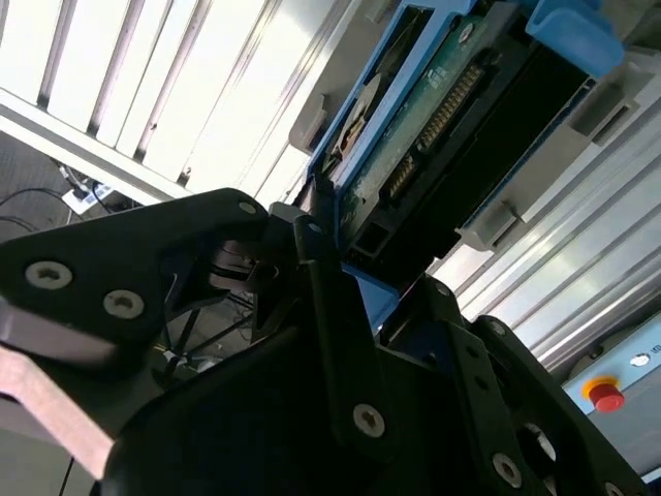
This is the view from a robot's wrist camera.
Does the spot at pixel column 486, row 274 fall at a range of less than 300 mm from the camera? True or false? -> False.
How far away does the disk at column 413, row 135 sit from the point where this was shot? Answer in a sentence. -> The distance between the camera and the disk at column 413, row 135 comes out to 115 mm.
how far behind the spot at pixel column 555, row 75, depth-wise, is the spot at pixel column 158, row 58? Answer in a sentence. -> The distance from the camera to the spot at pixel column 158, row 58 exceeds that to the spot at pixel column 555, row 75 by 207 mm.
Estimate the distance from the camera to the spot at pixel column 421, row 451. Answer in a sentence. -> The depth at the spot at pixel column 421, row 451 is 71 mm.
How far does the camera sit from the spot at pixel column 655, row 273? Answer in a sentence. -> Looking through the camera, the spot at pixel column 655, row 273 is about 393 mm away.
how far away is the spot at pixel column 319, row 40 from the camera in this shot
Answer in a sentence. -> Seen from the camera, the spot at pixel column 319, row 40 lies at a depth of 294 mm.
